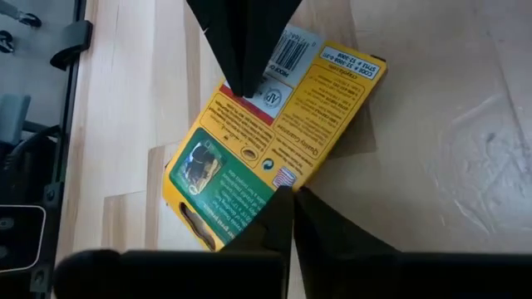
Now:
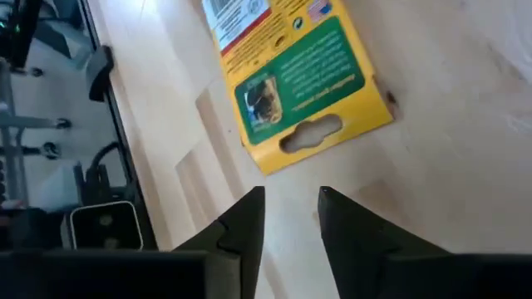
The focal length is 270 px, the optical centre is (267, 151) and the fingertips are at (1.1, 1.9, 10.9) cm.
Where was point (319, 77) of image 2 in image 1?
[233, 215]
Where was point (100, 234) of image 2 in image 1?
out of view
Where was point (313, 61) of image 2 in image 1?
[242, 201]
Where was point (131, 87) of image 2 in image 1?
[95, 83]
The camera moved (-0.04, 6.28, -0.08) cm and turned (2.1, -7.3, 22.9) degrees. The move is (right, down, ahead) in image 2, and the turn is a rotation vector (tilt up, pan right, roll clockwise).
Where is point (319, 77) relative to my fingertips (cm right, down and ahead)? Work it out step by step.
In image 1: (233, 215)
Lens distortion: small
Without the rotation = (233, 215) rotated by (-2.1, 7.3, -22.9) degrees = (296, 227)
Parallax in y = 227 - 77 = 150 px
Pixels from centre = 227 - 151 = 76 px
Depth = (focal length * move down - pixels from centre * move ahead) / parallax = (270 * 6.28 - 76 * (-0.08)) / 150 = (1695.6 - (-6.08)) / 150 = 1701.68 / 150 = 11.3 cm
Right of the camera = (x - centre x) * depth / focal length = (319 - 267) * 11.3 / 270 = 2.2 cm
Down from the camera = (y - centre y) * depth / focal length = (77 - 151) * 11.3 / 270 = -3.1 cm
From the fingertips = (right, down, depth) - fingertips = (2.2, -3.1, 11.3) - (1.1, 1.9, 10.9) = (1.1, -5.0, 0.4) cm
If I closed now, would that point be between the fingertips? no
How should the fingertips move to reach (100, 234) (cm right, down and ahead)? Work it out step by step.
In image 1: out of view, so can't triangulate
Depth ≈ 19.0 cm
Right of the camera ≈ -11.9 cm
Down from the camera ≈ 5.9 cm
From the fingertips = (right, down, depth) - fingertips = (-11.9, 5.9, 19.0) - (1.1, 1.9, 10.9) = (-13.0, 4.0, 8.1) cm
If I closed now, would that point be between the fingertips? no
